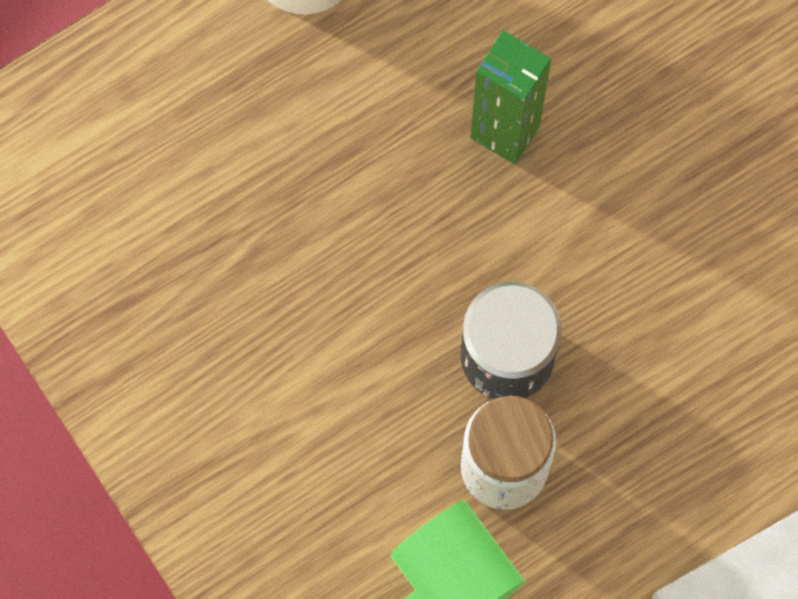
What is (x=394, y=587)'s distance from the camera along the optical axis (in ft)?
7.729

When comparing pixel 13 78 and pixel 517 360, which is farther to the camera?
pixel 13 78

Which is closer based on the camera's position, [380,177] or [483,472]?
[483,472]

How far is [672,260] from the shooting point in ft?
7.902

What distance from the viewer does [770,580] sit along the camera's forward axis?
7.624 feet

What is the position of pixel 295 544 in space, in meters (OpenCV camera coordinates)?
(-0.080, 0.189, 2.363)

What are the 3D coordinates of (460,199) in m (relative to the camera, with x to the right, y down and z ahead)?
(0.049, -0.079, 2.419)

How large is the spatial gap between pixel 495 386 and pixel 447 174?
195 millimetres

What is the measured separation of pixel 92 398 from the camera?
93.94 inches

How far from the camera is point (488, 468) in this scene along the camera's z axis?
7.313 ft

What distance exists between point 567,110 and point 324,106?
193mm

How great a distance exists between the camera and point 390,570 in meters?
2.359

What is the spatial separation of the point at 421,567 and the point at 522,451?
395 millimetres

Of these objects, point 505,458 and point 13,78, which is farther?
point 13,78

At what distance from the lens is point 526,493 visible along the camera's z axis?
2.299 meters

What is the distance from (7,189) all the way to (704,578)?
24.70 inches

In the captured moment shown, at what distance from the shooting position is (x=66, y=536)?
121.27 inches

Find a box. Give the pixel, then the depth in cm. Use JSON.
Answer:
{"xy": [509, 97], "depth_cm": 225.3}
